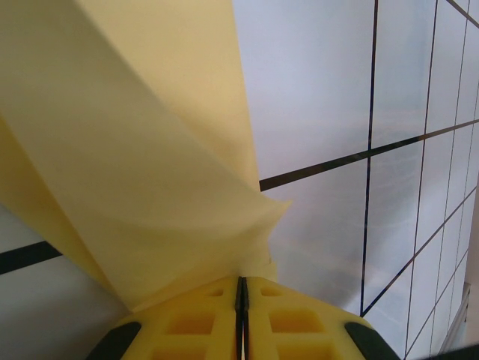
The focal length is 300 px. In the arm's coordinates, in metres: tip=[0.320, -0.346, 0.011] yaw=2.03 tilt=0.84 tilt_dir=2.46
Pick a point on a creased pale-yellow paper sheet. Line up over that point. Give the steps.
Creased pale-yellow paper sheet: at (160, 214)
Spot straight below the gripper: (232, 284)
Error right in the picture ≈ -0.027 m
Error up in the picture ≈ 0.029 m
Picture right, in the arm's axes = (cos(yaw), sin(yaw)) = (cos(2.03), sin(2.03)) = (-0.443, 0.896)
Picture up, in the arm's axes = (-sin(yaw), cos(yaw)) = (-0.896, -0.443)
Move = error right × picture right + error up × picture up = -0.027 × (-0.443, 0.896) + 0.029 × (-0.896, -0.443) = (-0.014, -0.037) m
Goal = tip + move = (0.320, -0.346) + (-0.014, -0.037) = (0.306, -0.383) m
Distance to move = √((-0.014)² + (-0.037)²) = 0.040 m
Lined up before moving (within 0.02 m)? 0.040 ≥ 0.02, so no
